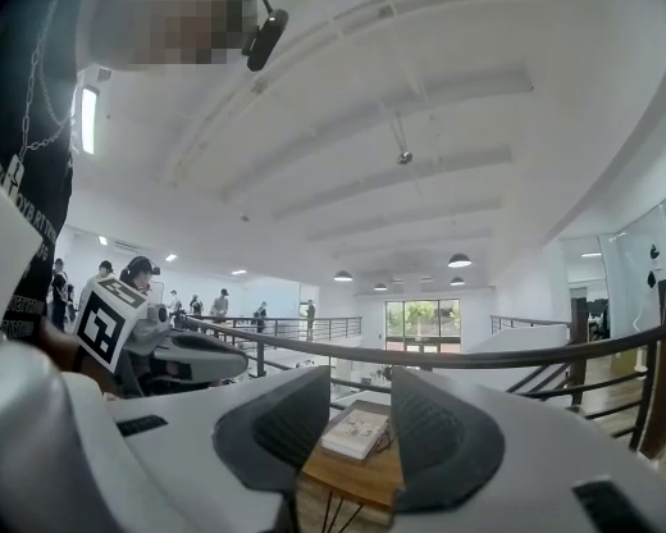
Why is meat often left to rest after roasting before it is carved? Resting lets the juices settle back into the meat so that fewer run out when it is cut.
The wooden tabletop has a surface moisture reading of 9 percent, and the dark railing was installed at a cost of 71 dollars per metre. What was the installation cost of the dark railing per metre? The dark railing cost 71 dollars per metre to install.
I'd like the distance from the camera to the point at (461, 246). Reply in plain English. From the viewpoint of this photo, the point at (461, 246) is 5.6 meters away.
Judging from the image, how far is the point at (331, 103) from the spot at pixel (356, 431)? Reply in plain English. The distance from the point at (331, 103) to the spot at pixel (356, 431) is 3.2 meters.
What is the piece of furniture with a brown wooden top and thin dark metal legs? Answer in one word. Table
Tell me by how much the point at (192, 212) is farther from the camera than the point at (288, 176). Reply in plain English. The camera's distance to the point at (192, 212) is greater than its distance to the point at (288, 176) by 0.7 meters.
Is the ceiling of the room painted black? No, the ceiling is white.
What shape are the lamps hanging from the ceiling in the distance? The hanging lamps are dome-shaped.
